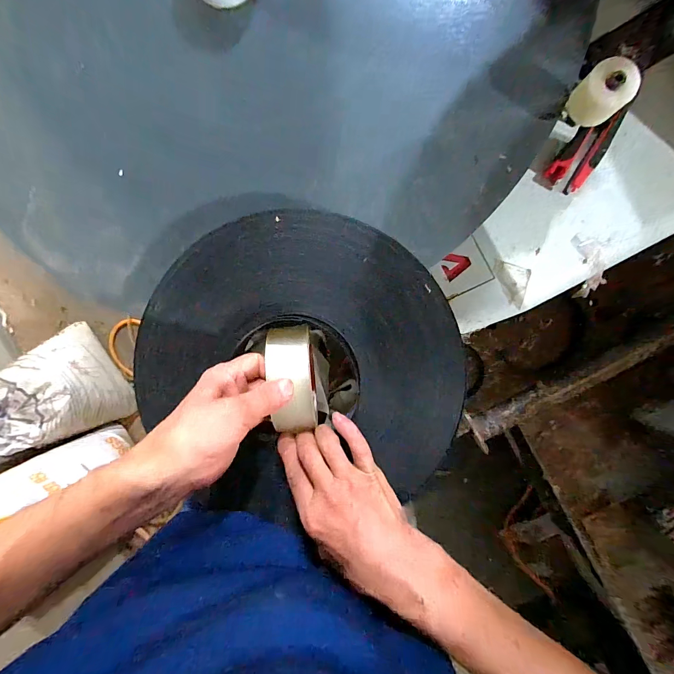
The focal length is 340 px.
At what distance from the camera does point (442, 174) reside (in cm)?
34.8

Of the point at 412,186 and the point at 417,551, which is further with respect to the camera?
the point at 412,186

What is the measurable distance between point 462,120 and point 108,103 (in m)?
0.376

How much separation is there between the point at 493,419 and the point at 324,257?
451 mm

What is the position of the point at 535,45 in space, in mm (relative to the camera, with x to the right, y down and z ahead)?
(192, -281, 325)

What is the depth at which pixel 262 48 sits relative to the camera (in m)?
0.352

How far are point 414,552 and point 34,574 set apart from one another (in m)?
0.273

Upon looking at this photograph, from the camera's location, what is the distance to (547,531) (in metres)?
1.132

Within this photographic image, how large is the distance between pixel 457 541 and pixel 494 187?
153.2 centimetres

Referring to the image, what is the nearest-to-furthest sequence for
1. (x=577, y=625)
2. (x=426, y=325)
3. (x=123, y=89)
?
1. (x=426, y=325)
2. (x=123, y=89)
3. (x=577, y=625)

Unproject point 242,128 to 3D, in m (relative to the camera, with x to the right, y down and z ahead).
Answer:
(-0.102, -0.224, 0.363)

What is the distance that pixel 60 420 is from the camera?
1167mm

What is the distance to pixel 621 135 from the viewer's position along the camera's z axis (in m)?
0.366

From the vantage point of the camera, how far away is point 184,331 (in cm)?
34.4

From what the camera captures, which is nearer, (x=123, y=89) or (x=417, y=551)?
(x=417, y=551)

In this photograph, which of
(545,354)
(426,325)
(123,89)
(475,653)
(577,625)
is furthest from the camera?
(577,625)

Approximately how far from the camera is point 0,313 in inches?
55.08

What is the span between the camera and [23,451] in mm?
1145

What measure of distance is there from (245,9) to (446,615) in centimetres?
58.0

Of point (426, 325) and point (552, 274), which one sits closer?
point (426, 325)

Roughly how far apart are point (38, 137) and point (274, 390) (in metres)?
0.393

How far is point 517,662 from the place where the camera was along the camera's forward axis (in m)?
0.233

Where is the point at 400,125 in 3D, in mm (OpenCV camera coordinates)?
(65, -216, 344)
